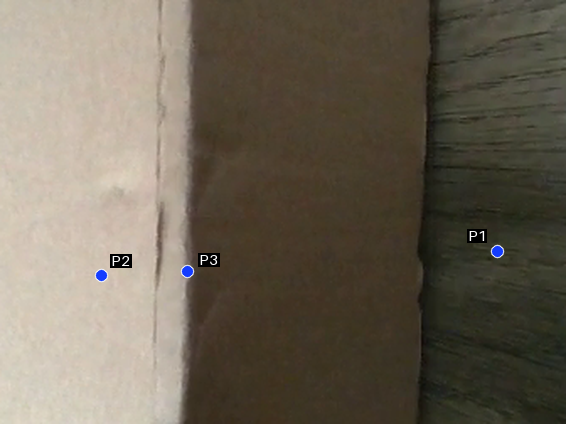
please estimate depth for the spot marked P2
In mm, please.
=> Around 110 mm
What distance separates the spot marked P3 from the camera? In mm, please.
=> Around 90 mm
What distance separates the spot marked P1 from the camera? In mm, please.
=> Around 121 mm
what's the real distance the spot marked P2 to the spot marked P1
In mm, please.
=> Around 69 mm
